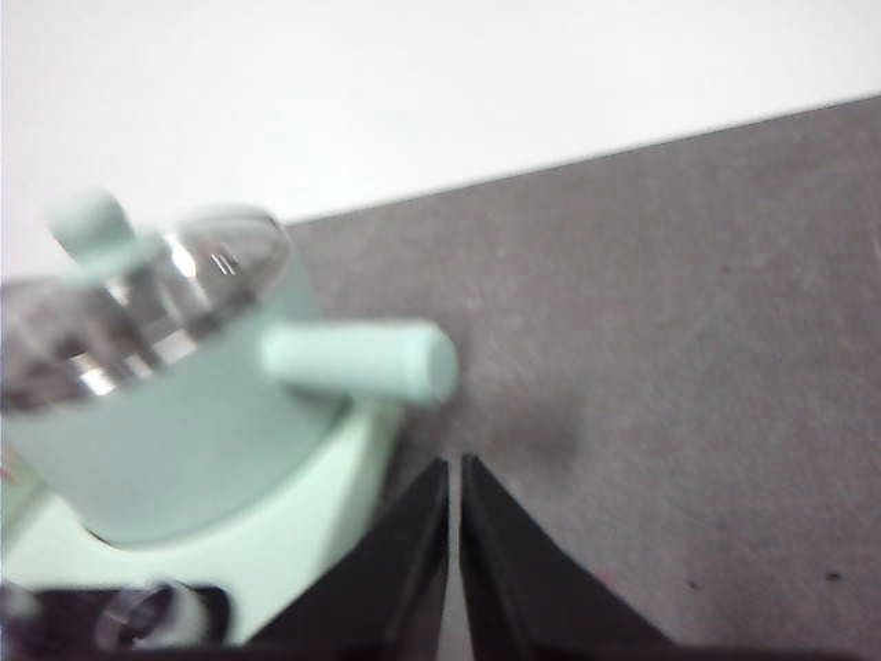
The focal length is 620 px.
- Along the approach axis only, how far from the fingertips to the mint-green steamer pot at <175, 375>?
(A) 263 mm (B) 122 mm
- B
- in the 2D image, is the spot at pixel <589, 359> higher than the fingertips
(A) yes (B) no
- A
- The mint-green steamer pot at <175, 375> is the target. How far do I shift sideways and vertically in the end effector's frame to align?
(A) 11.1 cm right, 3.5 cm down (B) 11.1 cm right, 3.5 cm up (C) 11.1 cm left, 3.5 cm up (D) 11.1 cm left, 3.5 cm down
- D
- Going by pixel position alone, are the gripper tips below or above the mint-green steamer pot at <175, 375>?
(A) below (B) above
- A
